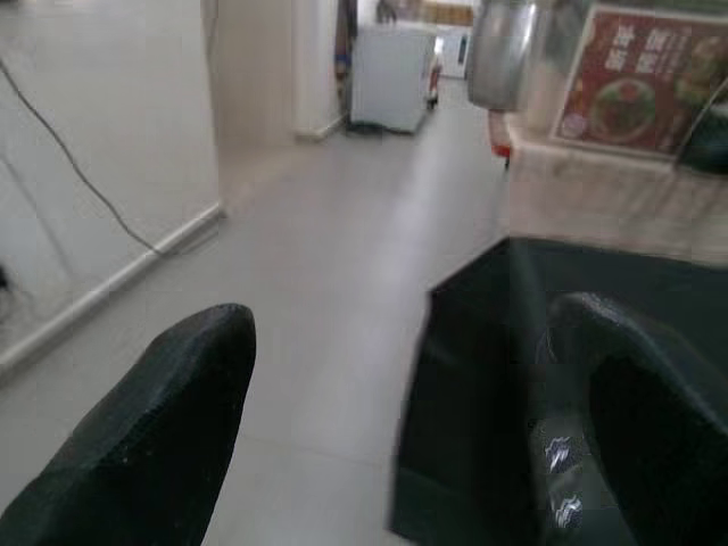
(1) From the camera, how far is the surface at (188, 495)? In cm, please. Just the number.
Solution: 7.1
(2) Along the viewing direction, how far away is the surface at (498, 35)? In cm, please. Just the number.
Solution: 90.2
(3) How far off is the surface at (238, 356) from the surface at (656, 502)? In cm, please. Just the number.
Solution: 7.2
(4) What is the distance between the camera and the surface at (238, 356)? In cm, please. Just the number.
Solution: 8.8
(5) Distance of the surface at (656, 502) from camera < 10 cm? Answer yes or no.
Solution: yes
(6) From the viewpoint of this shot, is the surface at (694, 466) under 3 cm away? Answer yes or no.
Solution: no
